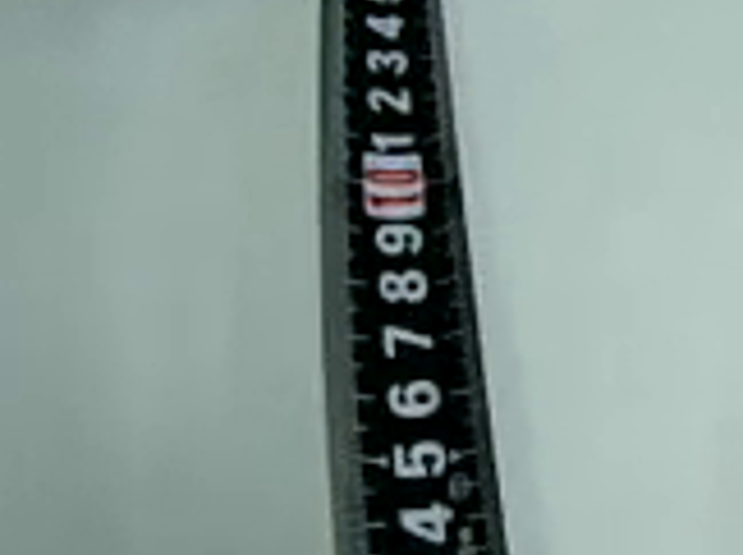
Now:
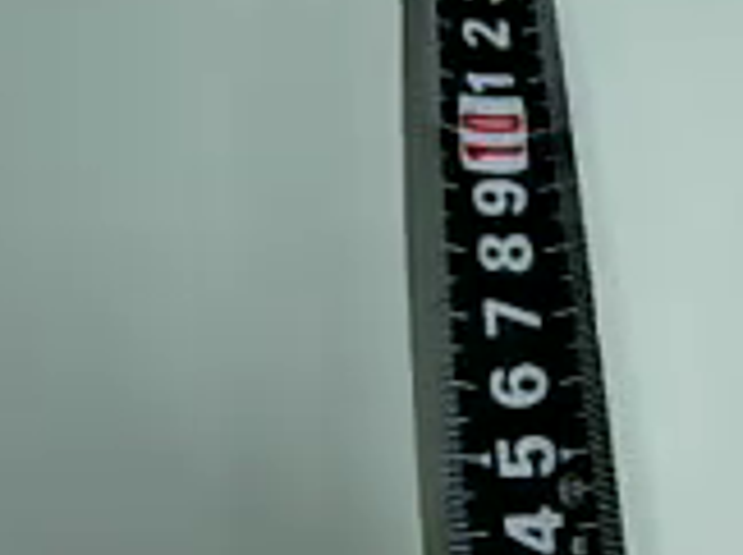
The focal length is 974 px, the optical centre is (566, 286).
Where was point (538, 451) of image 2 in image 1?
[431, 454]
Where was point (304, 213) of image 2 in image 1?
[235, 267]
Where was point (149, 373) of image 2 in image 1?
[96, 410]
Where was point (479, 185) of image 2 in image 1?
[380, 229]
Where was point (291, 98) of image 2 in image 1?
[224, 166]
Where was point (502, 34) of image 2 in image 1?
[403, 100]
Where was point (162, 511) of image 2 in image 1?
[106, 533]
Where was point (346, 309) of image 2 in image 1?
[270, 350]
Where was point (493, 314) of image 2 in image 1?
[391, 338]
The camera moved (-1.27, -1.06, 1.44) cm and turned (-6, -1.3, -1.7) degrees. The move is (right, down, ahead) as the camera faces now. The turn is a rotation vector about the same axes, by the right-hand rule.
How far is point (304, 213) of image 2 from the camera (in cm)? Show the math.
Same point in image 1: (235, 267)
Lens distortion: too large to triangulate
Depth ≈ 14.9 cm
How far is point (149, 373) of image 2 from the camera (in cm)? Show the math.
Same point in image 1: (96, 410)
Lens distortion: too large to triangulate
Depth ≈ 14.1 cm
